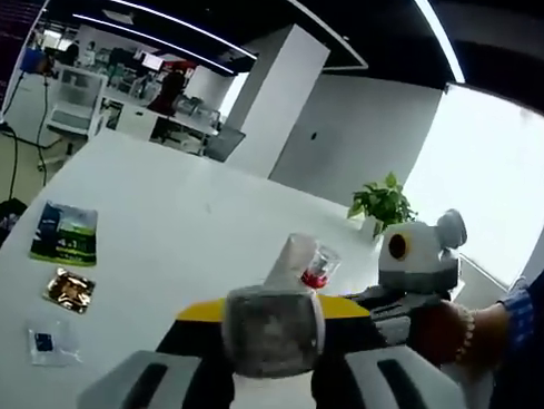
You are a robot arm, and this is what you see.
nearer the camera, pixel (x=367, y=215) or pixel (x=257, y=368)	Pixel (x=257, y=368).
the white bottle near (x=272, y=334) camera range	69 mm.
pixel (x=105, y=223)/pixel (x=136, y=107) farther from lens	Pixel (x=136, y=107).
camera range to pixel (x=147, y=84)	2544 mm.
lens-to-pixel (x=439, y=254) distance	156 mm.
